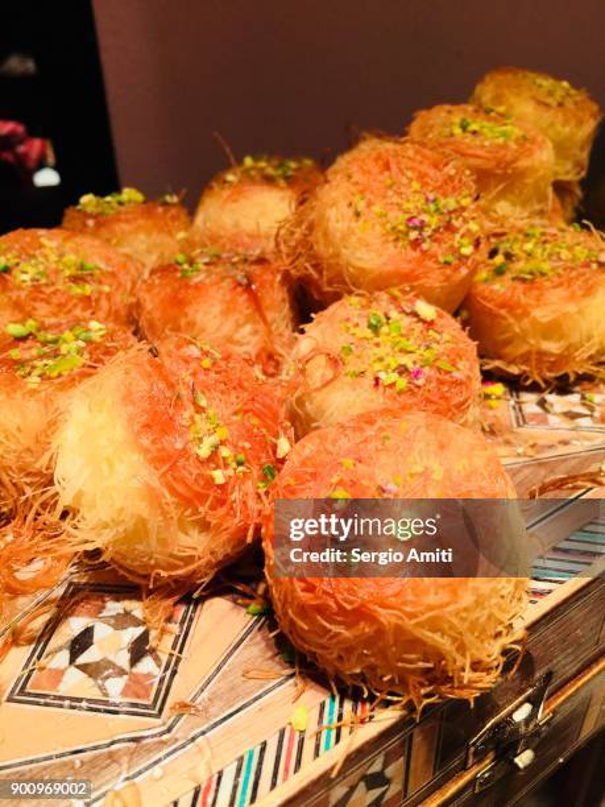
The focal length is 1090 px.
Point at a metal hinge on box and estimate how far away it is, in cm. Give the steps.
Pixel: (510, 736)
Endpoints: (475, 791), (551, 673)
Apparent size = √((551 − 475)² + (791 − 673)²) = 140 px
Real size ≈ 3.3 cm
Distance = focal length × real size / apparent size = 1090 × 3.3 / 140 = 25.7 cm
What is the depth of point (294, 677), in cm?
22.9
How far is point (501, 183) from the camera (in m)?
0.322
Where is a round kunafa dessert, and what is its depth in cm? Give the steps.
Pixel: (398, 611)
Endpoints: (372, 413), (419, 706)
Apparent size = √((419 − 372)² + (706 − 413)²) = 297 px
Real size ≈ 6.0 cm
Distance = focal length × real size / apparent size = 1090 × 6.0 / 297 = 22.0 cm
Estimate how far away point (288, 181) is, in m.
0.347
